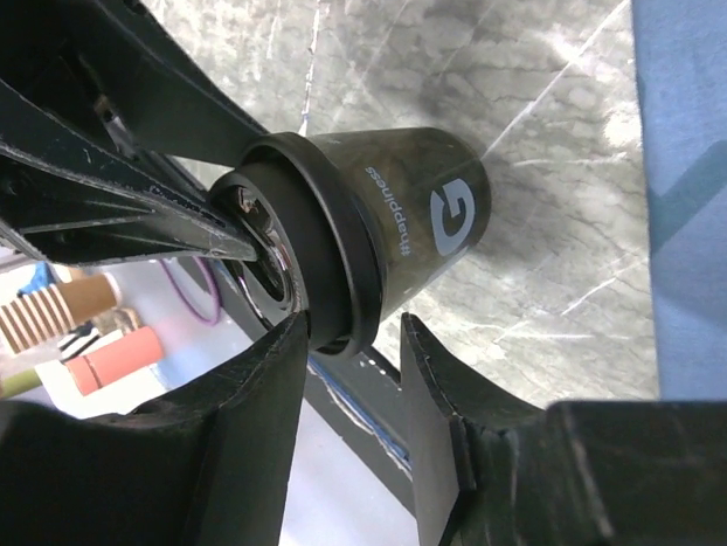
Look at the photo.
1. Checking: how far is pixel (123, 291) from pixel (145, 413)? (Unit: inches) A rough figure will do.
34in
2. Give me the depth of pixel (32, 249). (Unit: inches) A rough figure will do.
About 7in from the camera.
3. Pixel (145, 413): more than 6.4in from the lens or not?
no
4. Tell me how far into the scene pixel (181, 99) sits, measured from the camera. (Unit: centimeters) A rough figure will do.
Looks like 18cm.
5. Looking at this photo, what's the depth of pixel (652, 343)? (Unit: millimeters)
About 184mm from the camera.
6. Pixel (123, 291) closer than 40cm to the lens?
no
